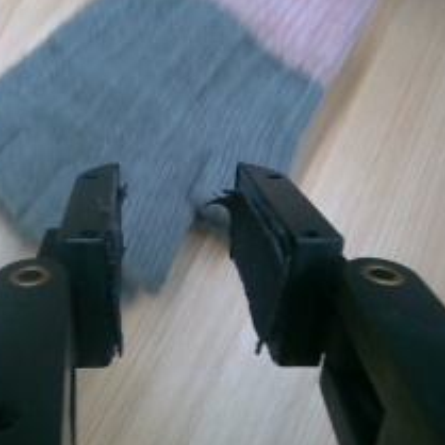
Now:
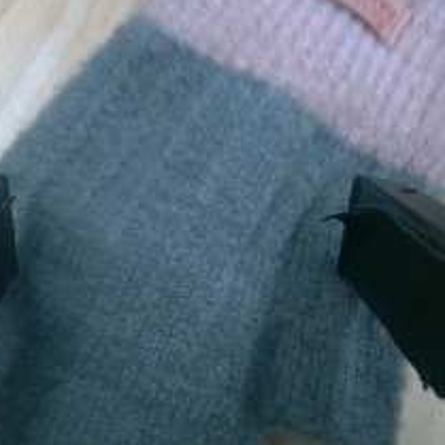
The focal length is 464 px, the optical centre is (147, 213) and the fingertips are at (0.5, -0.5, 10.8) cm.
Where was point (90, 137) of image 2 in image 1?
[106, 28]
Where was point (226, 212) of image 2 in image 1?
[184, 75]
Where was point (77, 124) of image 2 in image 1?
[99, 20]
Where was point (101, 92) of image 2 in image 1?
[116, 3]
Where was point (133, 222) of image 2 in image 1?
[127, 75]
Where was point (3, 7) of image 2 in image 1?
out of view
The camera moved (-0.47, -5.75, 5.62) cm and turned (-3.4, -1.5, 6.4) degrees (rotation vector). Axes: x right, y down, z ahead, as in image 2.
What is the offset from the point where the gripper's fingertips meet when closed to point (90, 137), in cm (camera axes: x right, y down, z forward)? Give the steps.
Match in image 1: (106, 28)
Lens distortion: small
With the camera's turn undone = (106, 28) rotated by (3.4, 1.5, -6.4) degrees = (95, 1)
Parallax in y = 1 - 137 = -136 px
Pixels from centre = 1 - 213 = -212 px
Depth = (focal length * move down - pixels from centre * move ahead) / parallax = (464 * (-5.75) - (-212) * 5.62) / (-136) = (-2668 - (-1191.44)) / (-136) = -1476.56 / (-136) = 10.9 cm
Right of the camera = (x - centre x) * depth / focal length = (90 - 147) * 10.9 / 464 = -1.3 cm
Down from the camera = (y - centre y) * depth / focal length = (137 - 213) * 10.9 / 464 = -1.8 cm
Offset = (right, down, depth) - fingertips = (-1.3, -1.8, 10.9) - (0.5, -0.5, 10.8) = (-1.8, -1.3, 0.1) cm
Is that point where the fingertips would close? maybe
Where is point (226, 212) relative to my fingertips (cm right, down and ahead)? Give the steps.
Match in image 1: (184, 75)
Lens distortion: small
With the camera's turn undone = (184, 75) rotated by (3.4, 1.5, -6.4) degrees = (180, 40)
Parallax in y = 40 - 212 = -172 px
Pixels from centre = 40 - 213 = -173 px
Depth = (focal length * move down - pixels from centre * move ahead) / parallax = (464 * (-5.75) - (-173) * 5.62) / (-172) = (-2668 - (-972.26)) / (-172) = -1695.74 / (-172) = 9.9 cm
Right of the camera = (x - centre x) * depth / focal length = (226 - 147) * 9.9 / 464 = 1.7 cm
Down from the camera = (y - centre y) * depth / focal length = (212 - 213) * 9.9 / 464 = 0.0 cm
Offset = (right, down, depth) - fingertips = (1.7, 0.0, 9.9) - (0.5, -0.5, 10.8) = (1.2, 0.5, -0.9) cm
Is that point where the fingertips would close? yes
